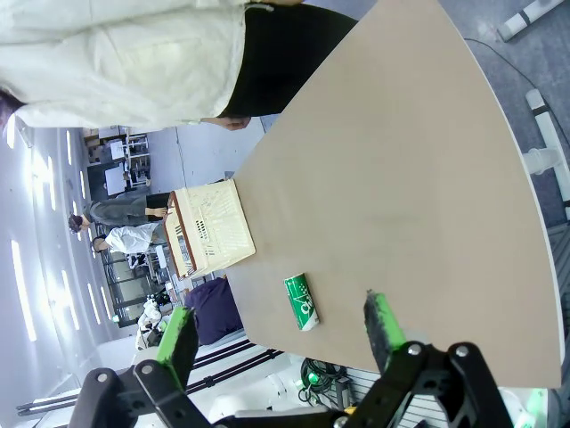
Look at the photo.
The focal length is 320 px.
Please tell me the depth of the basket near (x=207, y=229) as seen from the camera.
95.6 cm
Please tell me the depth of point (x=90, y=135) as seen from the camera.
604.7 cm
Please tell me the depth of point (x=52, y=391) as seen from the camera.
258.1 cm
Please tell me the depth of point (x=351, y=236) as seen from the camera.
59.6 cm
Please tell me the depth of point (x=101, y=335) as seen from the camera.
558.9 cm
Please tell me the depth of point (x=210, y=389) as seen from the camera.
158.9 cm
